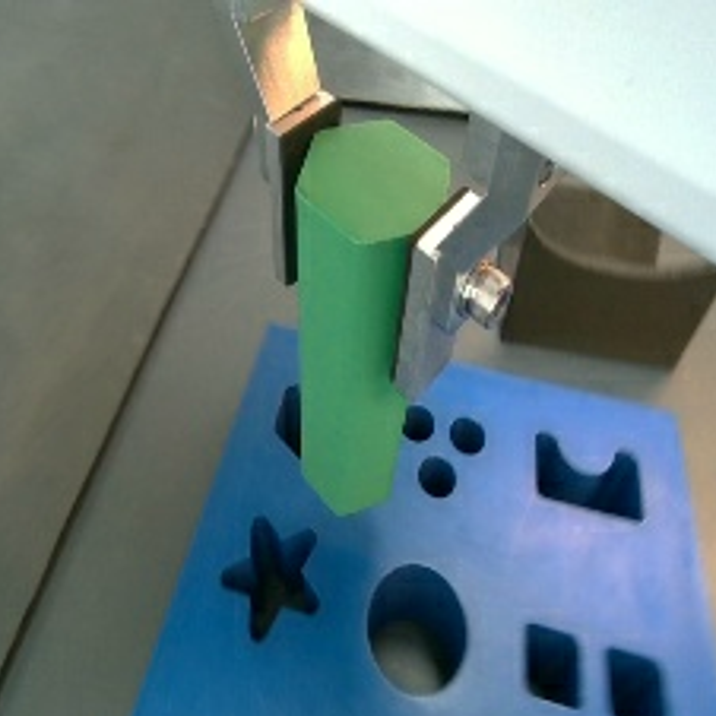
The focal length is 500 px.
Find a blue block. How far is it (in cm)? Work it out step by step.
Pixel: (540, 543)
Endpoints: (185, 570), (698, 570)
Span in pixels = 698 - 185 = 513 px
Actual span ≈ 23.1 cm
Distance from the camera = focal length · actual span / span in pixels = 500 · 23.1 / 513 = 22.5 cm
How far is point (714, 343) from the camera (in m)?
0.35
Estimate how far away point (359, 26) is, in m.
0.09
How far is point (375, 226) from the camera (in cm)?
11.8
